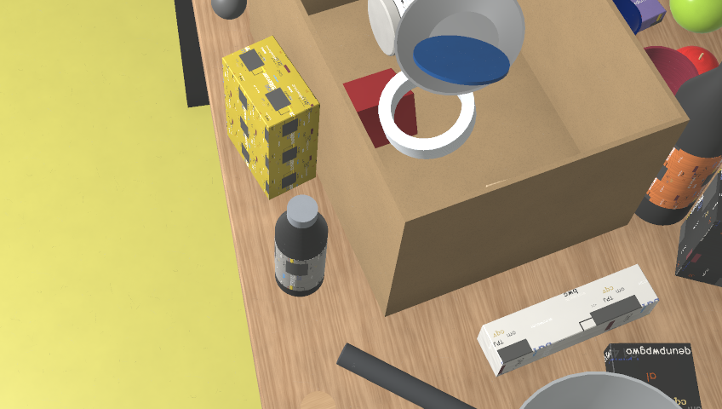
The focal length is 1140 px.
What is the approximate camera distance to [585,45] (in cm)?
122.3

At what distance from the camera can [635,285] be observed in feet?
3.942

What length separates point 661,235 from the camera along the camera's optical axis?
4.192 feet

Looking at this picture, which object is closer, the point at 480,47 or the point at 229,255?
the point at 480,47

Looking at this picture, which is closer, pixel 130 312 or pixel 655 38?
pixel 655 38

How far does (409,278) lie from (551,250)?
0.633 feet

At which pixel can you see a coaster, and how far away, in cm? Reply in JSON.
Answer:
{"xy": [461, 60], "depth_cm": 115.8}

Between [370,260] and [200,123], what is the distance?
3.933ft

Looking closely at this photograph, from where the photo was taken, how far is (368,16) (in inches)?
54.78

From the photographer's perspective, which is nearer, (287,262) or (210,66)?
(287,262)

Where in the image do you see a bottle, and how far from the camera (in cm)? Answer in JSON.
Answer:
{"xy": [300, 247], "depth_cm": 111.6}

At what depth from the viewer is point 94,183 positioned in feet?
7.320

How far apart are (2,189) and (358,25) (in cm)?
109.5

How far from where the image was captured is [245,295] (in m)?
1.211

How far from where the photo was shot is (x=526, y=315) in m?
1.177

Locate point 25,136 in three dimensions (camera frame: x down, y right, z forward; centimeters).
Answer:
(-13.5, -66.8, 227.1)

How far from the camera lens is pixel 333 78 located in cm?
108.5

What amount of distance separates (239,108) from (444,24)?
0.788 feet

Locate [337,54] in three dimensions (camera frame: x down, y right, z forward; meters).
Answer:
(-0.180, -0.028, 1.362)
